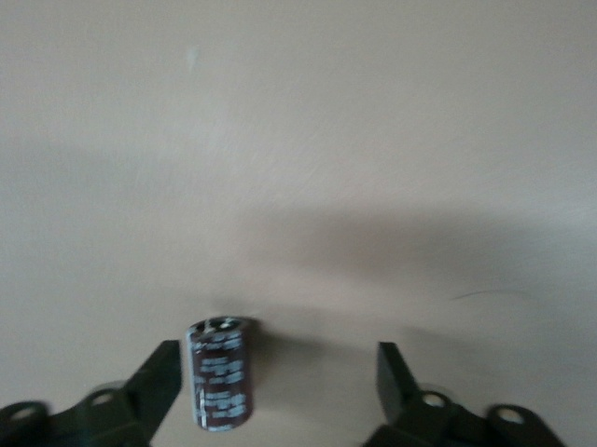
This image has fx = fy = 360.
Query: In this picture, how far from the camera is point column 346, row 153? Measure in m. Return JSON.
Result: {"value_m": 0.179}
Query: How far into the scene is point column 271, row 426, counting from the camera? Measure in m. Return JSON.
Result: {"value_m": 0.195}
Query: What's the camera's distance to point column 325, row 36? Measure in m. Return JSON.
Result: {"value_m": 0.177}
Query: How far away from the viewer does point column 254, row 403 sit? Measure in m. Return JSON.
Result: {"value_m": 0.195}
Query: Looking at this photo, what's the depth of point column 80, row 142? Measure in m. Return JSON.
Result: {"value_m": 0.197}
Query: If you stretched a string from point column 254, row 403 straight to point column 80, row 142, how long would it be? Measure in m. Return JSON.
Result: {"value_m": 0.171}
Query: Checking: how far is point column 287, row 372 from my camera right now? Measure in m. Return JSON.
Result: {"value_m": 0.192}
